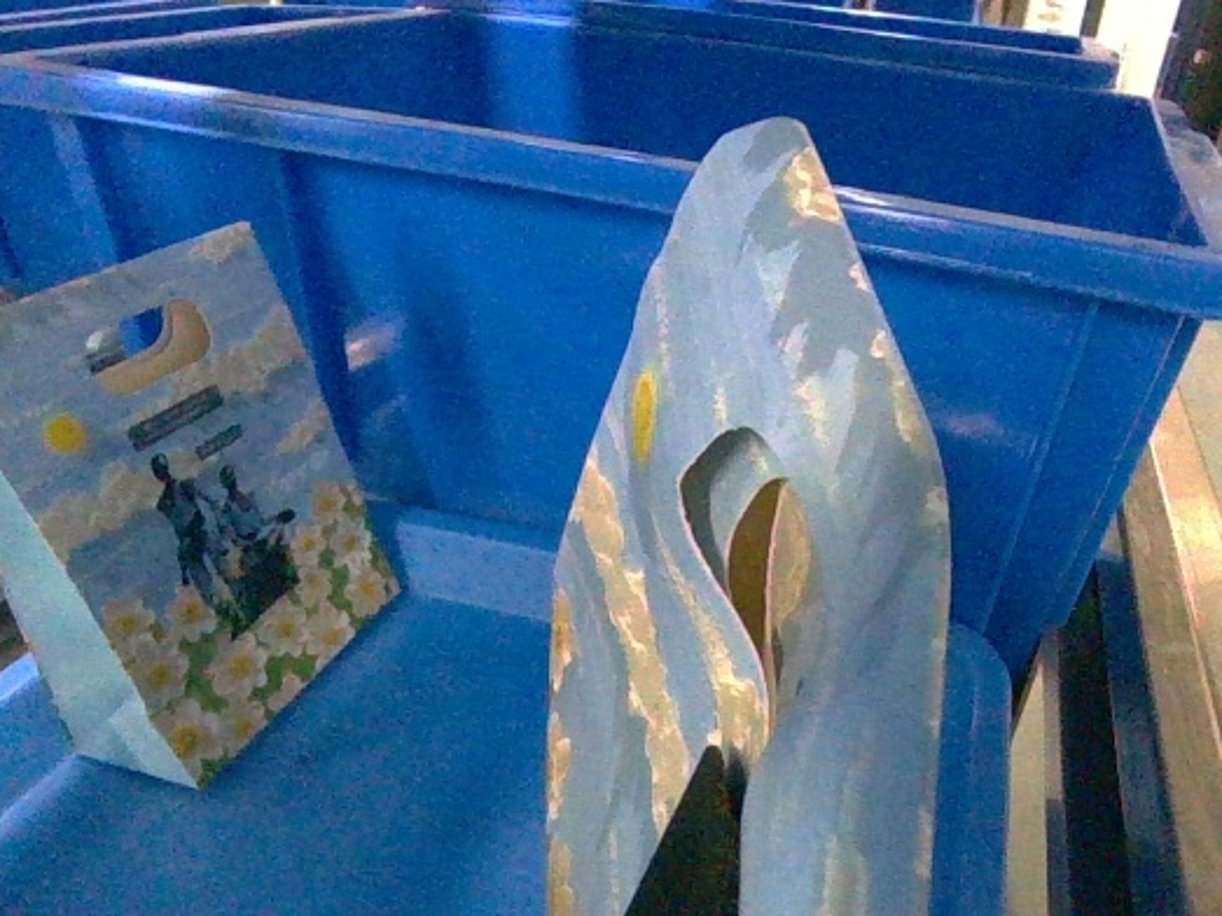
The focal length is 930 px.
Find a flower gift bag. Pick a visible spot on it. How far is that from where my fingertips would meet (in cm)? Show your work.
Where the fingertips would meet: pixel (740, 768), depth ≈ 10.1 cm
Flower gift bag: pixel (155, 468), depth ≈ 28.5 cm
Forward = object depth - fingertip depth = 28.5 - 10.1 = 18.4 cm
Right of the fingertips ≈ -16.3 cm
Down from the fingertips ≈ -5.0 cm
Total distance = √(forward² + right² + down²) = √(18.4² + (-16.3)² + (-5.0)²) = 25.1 cm
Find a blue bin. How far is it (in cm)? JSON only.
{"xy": [898, 38], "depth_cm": 57.4}
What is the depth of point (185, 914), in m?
0.274
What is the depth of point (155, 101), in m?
0.342
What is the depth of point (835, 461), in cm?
7.3
